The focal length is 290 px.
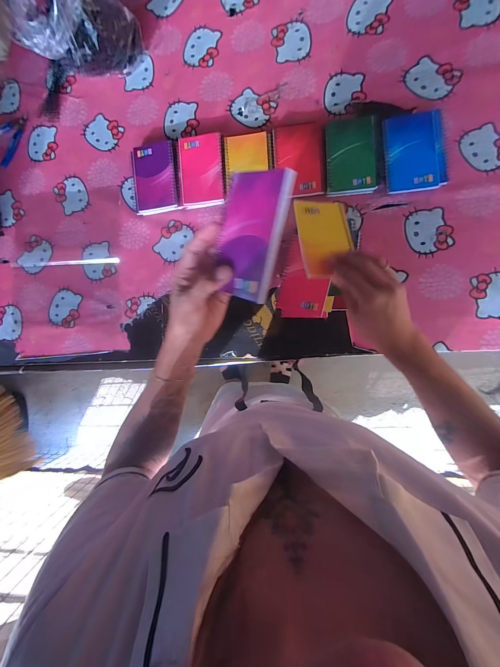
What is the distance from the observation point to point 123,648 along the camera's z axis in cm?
16.4

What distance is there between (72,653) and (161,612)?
0.055 m

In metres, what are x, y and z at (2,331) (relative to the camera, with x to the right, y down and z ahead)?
(-0.566, -0.005, 0.603)

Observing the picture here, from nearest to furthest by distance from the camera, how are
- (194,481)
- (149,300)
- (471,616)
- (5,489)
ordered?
(471,616) → (194,481) → (149,300) → (5,489)

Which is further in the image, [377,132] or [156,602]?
[377,132]

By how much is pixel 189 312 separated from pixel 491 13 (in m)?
0.762

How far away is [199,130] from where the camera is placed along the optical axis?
578 mm

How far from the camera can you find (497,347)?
1.773 ft

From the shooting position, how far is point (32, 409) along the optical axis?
5.031 ft

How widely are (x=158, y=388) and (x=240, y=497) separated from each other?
0.701 feet

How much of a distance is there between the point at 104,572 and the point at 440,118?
768 mm

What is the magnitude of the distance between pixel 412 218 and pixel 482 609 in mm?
547

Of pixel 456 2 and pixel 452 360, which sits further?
pixel 452 360

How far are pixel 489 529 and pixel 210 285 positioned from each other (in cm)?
29.4

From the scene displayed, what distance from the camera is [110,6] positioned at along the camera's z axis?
496 millimetres

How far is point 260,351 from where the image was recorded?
1.847 feet

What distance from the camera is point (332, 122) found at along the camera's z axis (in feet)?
1.800

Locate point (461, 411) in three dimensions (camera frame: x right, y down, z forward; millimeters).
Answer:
(257, 96, 389)

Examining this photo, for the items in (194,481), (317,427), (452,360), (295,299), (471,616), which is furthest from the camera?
(452,360)

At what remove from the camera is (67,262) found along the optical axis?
59.1 cm

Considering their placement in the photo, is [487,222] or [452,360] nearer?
[487,222]

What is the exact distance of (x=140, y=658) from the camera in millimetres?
157

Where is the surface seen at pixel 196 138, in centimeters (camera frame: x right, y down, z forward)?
(-11.1, -38.4, 55.4)
